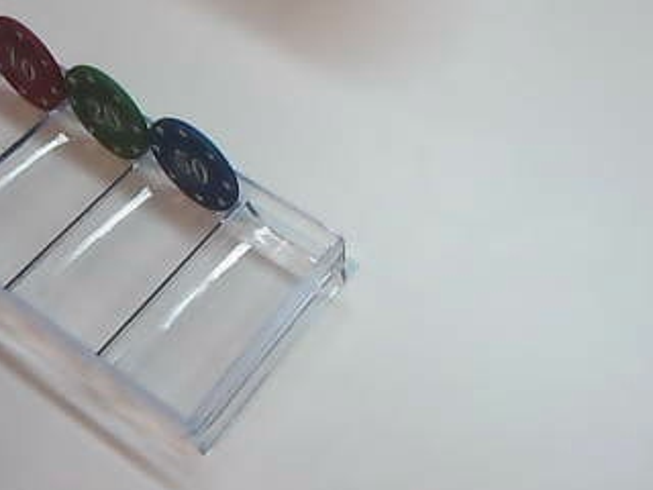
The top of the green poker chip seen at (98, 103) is 3.8 cm above the work surface.
